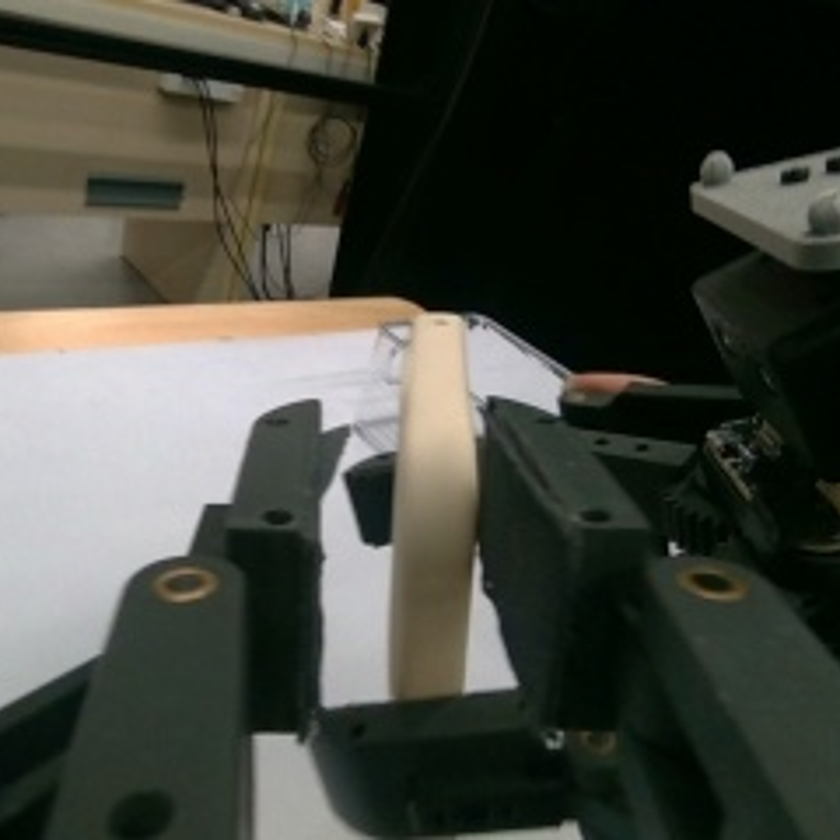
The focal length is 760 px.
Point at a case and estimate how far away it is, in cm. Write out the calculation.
Pixel: (432, 509)
Opposite edges: (393, 506), (476, 508)
Size in the image = sqrt((476 - 393)^2 + (508 - 506)^2) = 83 px
Physical size: about 1.2 cm
Depth = focal length * physical size / size in the image = 760 * 1.2 / 83 = 11.0 cm
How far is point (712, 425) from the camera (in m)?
0.185
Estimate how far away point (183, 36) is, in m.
1.399
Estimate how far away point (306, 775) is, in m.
0.271
